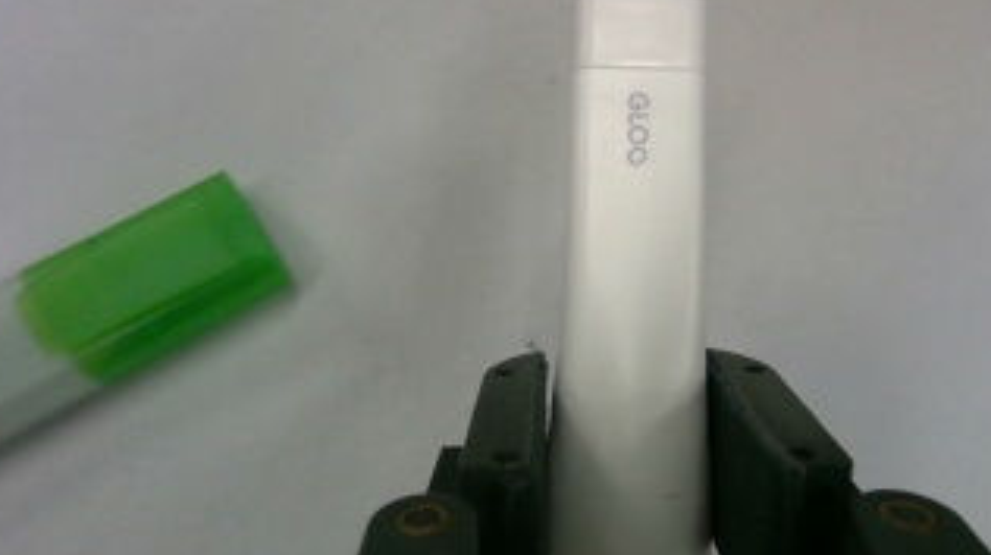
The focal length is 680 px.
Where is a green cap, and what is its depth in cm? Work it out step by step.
Location: (174, 271)
Edge pixels: (38, 340), (259, 229)
Size in the image = √((259 − 38)² + (340 − 229)²) = 247 px
Physical size ≈ 4.2 cm
Distance from the camera = focal length × physical size / size in the image = 680 × 4.2 / 247 = 11.6 cm
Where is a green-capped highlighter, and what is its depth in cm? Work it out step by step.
Location: (26, 349)
Edge pixels: (34, 264), (100, 389)
Size in the image = √((100 − 34)² + (389 − 264)²) = 141 px
Physical size ≈ 2.5 cm
Distance from the camera = focal length × physical size / size in the image = 680 × 2.5 / 141 = 12.1 cm
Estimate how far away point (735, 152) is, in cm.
15.8
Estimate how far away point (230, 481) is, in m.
0.13
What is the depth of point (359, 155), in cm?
14.4
